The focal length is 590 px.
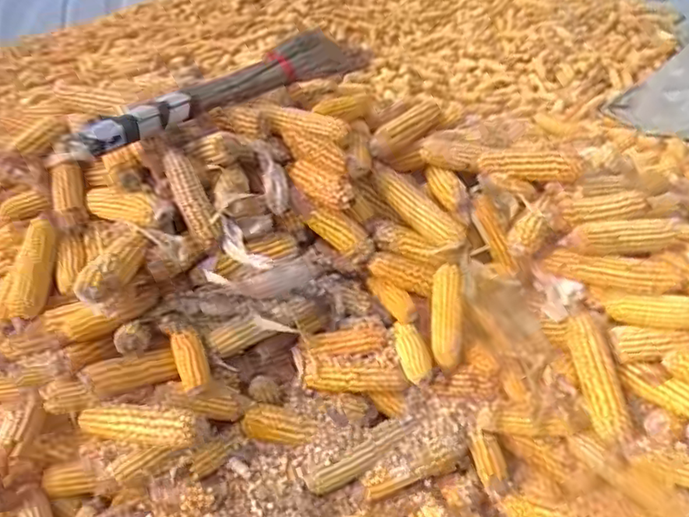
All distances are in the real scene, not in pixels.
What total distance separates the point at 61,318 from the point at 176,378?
191 millimetres

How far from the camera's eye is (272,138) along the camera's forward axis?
0.98 metres

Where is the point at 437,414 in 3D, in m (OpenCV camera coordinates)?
(0.144, 0.243, 0.925)

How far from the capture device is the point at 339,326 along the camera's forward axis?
96.0 centimetres

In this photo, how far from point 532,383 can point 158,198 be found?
0.62 meters

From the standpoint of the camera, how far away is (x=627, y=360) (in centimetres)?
85.7

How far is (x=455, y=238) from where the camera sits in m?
0.95

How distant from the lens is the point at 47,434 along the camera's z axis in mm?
878

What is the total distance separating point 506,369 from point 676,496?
278mm

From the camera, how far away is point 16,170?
36.57 inches

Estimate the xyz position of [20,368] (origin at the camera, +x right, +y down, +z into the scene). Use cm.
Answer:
(-49.6, 16.9, 90.9)

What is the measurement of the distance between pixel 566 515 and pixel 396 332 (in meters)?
0.37

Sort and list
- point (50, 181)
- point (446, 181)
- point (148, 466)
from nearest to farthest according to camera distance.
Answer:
point (148, 466) → point (50, 181) → point (446, 181)

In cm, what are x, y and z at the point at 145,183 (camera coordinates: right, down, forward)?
(-28.9, -10.9, 86.2)

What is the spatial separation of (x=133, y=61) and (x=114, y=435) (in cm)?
221.3

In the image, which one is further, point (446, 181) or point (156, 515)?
point (446, 181)

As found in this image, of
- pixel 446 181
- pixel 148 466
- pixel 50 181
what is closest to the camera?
pixel 148 466

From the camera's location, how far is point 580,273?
2.879 ft

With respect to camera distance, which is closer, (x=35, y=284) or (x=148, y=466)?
(x=148, y=466)

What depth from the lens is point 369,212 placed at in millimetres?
935

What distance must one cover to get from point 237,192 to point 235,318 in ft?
0.63

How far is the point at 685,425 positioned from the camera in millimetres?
812
